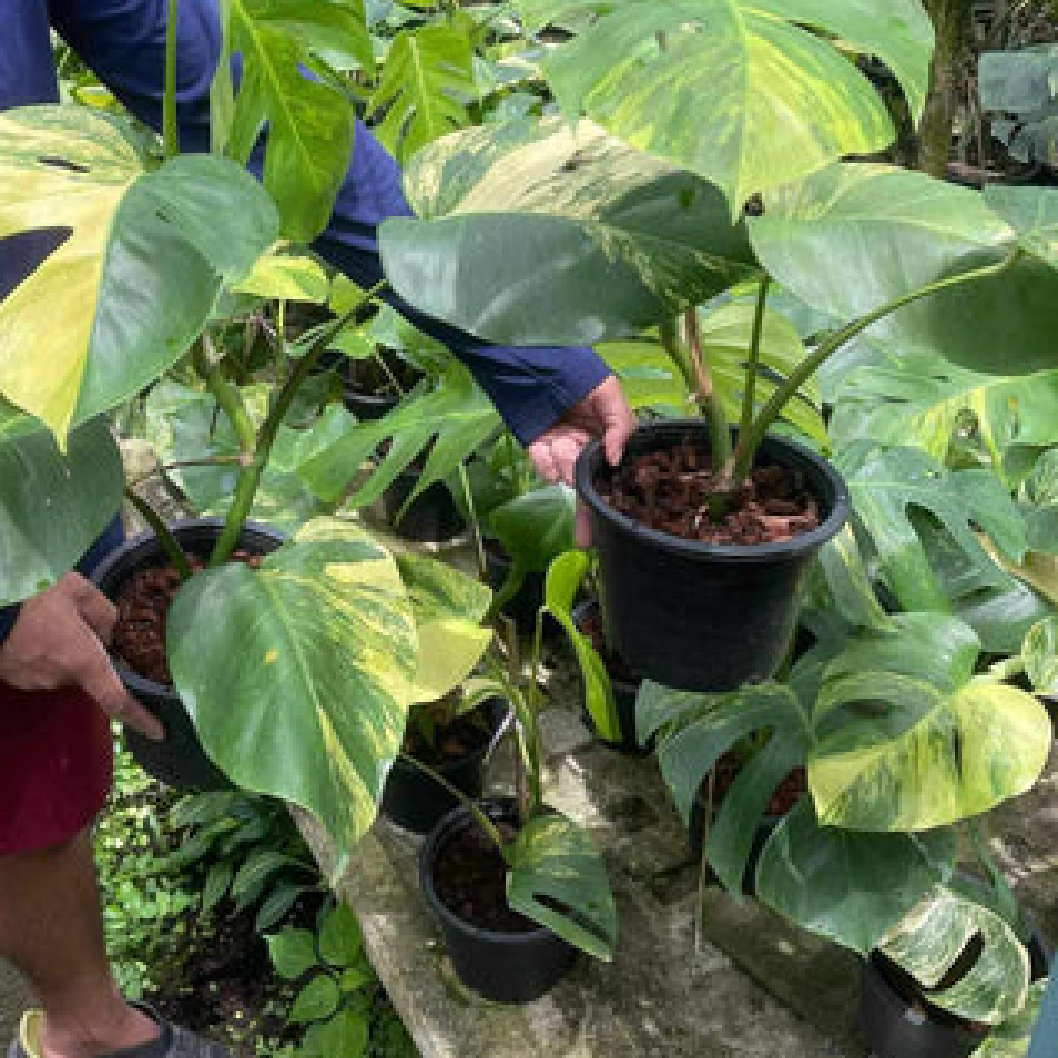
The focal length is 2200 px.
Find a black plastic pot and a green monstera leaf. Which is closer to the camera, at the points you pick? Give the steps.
Black plastic pot: pixel (703, 580), depth ~ 157.9 cm
Green monstera leaf: pixel (723, 44), depth ~ 134.7 cm
Comparison: 134.7 < 157.9
Closer: green monstera leaf
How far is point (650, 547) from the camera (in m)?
1.578
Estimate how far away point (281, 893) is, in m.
2.455
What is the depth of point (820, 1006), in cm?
202.0
